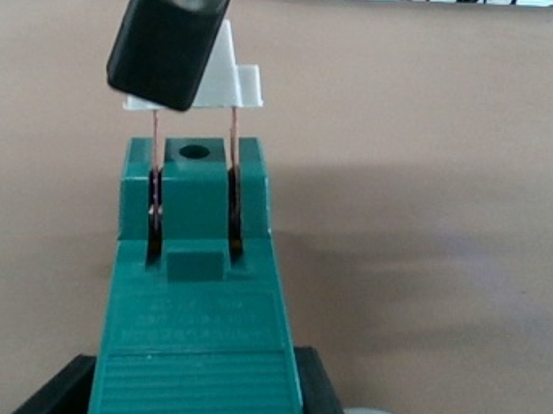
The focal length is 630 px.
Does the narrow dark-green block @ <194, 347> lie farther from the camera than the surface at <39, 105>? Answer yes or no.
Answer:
No
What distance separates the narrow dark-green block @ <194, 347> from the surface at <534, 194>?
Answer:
19.4 cm
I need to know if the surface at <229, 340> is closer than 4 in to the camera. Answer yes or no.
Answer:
No
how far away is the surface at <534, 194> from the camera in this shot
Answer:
27.7 cm
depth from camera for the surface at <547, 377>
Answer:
18.5 cm
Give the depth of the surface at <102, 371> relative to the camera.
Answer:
13.0 cm
